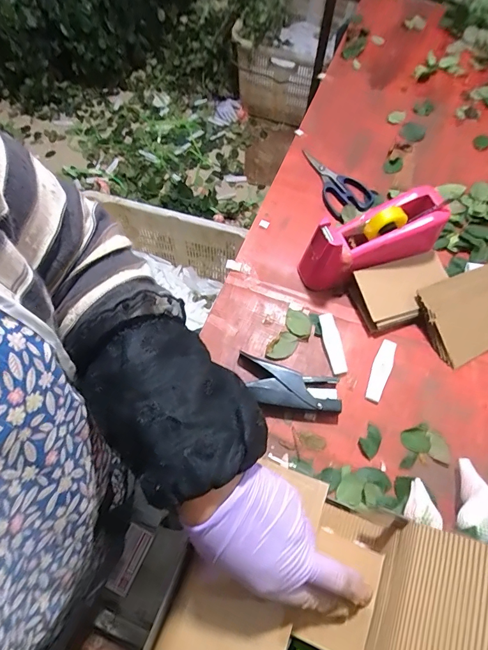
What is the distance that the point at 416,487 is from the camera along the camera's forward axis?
44.1 centimetres

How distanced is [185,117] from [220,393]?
1.87m

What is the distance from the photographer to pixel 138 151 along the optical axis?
1.71 m

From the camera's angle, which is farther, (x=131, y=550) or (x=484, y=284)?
(x=484, y=284)

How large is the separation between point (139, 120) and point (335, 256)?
162.8 cm

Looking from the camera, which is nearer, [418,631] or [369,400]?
[418,631]

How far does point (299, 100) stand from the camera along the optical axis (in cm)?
162.2

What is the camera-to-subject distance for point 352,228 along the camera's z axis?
0.55 meters

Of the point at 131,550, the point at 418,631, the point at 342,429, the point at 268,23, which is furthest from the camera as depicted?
the point at 268,23

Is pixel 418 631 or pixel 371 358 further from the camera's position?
pixel 371 358

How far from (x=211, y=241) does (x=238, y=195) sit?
20.21 inches

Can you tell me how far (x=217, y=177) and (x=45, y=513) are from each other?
1.63 metres

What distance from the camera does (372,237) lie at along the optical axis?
1.781 ft

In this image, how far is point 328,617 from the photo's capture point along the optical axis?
0.29 meters

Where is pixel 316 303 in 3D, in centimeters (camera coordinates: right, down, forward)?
(11.1, -3.3, 59.1)

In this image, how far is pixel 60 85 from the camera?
1812 millimetres

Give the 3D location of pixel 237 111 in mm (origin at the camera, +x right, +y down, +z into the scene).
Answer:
(-31, -982, 1768)

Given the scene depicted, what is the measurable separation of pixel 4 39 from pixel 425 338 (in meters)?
1.90

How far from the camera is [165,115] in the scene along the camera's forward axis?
1812 mm

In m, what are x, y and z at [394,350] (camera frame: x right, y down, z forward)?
(0.212, 0.037, 0.543)

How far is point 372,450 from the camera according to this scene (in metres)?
0.50

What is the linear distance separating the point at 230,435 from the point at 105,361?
0.10m

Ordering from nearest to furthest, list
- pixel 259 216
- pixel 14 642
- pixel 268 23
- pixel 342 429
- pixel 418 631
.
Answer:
pixel 14 642 < pixel 418 631 < pixel 342 429 < pixel 259 216 < pixel 268 23
